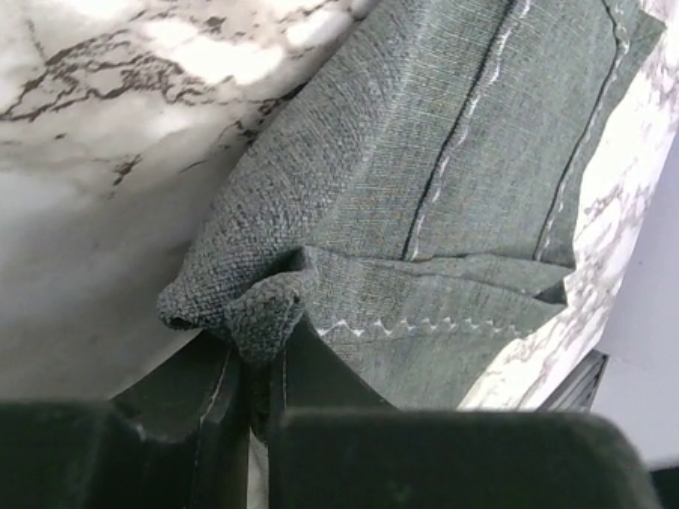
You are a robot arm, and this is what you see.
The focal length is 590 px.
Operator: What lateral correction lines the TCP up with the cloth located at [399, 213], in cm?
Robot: right by 4.4 cm
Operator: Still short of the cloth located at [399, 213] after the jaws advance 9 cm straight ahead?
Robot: nope
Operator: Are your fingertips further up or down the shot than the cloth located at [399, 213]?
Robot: down
